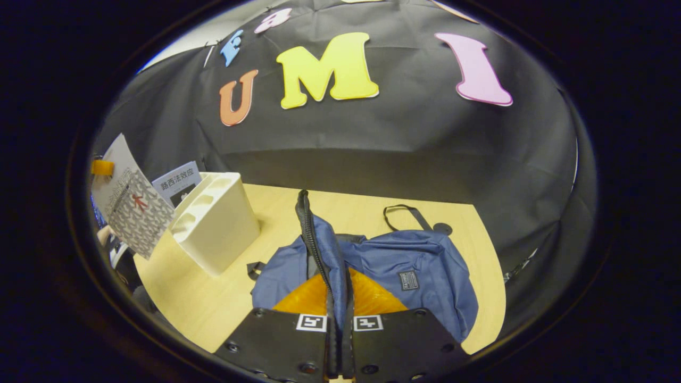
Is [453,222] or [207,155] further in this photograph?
[207,155]

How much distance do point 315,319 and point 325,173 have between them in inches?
22.96

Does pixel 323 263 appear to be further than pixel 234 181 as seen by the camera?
No

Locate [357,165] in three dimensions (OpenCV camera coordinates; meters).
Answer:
(0.063, -0.154, 0.546)

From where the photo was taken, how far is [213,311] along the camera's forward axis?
9.23 inches

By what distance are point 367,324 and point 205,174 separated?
616 millimetres

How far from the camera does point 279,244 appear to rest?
1.407 ft

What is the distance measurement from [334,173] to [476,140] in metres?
0.49

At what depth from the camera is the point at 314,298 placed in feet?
0.31

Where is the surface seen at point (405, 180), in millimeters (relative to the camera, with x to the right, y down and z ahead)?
(212, -98, 519)

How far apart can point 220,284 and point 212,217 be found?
0.606 feet

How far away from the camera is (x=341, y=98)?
435 mm

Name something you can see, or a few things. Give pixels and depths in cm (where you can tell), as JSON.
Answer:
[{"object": "table", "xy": [223, 298], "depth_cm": 27.4}, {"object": "bookshelf", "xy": [215, 221], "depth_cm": 31.2}, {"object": "held book", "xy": [130, 205]}, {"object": "schoolbag", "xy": [415, 266]}]

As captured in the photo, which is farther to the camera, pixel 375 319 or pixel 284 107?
pixel 284 107

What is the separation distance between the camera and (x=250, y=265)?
33.8 centimetres

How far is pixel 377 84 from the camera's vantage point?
373 millimetres

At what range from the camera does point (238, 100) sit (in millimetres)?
540

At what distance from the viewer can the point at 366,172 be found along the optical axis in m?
0.55
